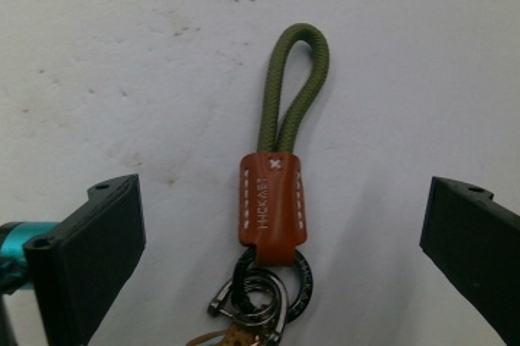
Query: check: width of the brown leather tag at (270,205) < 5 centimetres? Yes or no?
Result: yes
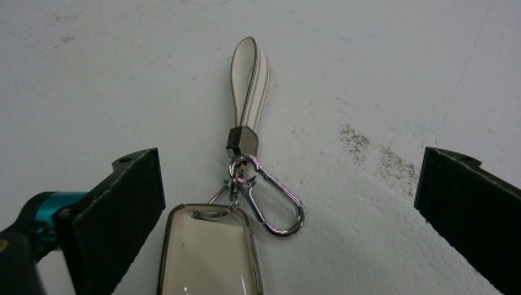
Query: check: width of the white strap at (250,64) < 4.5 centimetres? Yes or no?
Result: yes
